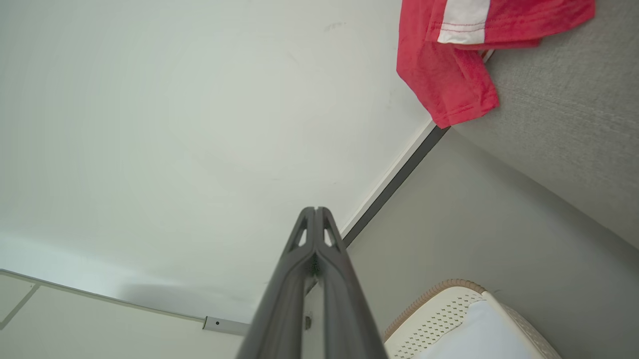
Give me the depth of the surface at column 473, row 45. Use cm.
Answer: 21.0 cm
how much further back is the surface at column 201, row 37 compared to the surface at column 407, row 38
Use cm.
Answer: 24.6 cm
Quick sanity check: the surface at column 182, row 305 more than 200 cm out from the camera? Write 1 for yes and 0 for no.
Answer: 0
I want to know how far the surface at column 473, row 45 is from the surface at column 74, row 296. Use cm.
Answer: 118.0 cm
